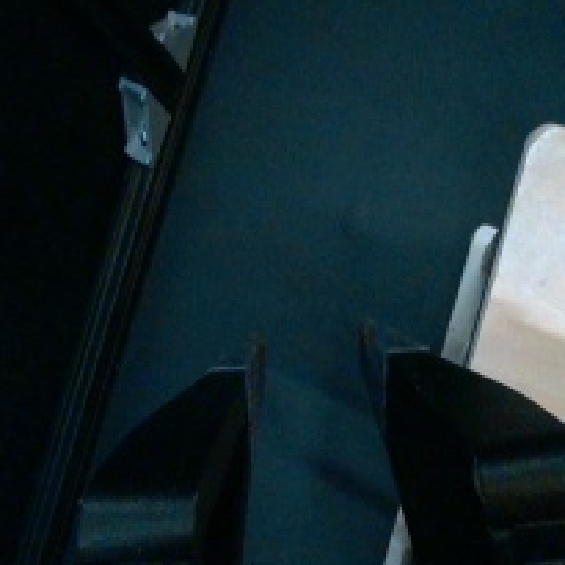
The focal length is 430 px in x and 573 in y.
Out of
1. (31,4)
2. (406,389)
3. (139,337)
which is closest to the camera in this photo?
(406,389)

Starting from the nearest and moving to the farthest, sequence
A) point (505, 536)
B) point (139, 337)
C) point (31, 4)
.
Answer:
point (505, 536) → point (31, 4) → point (139, 337)

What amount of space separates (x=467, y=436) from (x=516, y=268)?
8.1 centimetres

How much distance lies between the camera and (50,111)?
253 mm

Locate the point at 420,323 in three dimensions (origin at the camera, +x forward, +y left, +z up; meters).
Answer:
(0.263, -0.085, -0.019)

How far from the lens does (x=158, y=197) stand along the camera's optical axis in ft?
1.029

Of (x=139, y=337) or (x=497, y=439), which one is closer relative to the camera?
(x=497, y=439)

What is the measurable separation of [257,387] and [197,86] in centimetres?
23.4

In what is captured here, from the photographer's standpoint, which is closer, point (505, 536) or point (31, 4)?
point (505, 536)

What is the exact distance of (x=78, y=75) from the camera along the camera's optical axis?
0.861 ft

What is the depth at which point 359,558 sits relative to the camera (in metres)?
0.258

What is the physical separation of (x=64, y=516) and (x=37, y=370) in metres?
0.080

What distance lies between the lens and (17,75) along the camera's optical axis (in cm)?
23.1

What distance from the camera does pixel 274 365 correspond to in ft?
0.933

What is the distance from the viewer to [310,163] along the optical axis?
0.959 feet

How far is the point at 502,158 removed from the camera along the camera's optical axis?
260 millimetres

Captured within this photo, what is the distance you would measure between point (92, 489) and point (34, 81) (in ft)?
0.735

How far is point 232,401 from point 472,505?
5.2cm

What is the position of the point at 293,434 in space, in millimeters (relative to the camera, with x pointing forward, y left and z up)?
(276, -7, -73)

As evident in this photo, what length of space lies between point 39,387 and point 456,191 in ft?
0.948

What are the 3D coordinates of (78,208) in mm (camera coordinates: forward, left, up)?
(288, 134, 37)

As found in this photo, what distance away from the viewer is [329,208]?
0.937ft
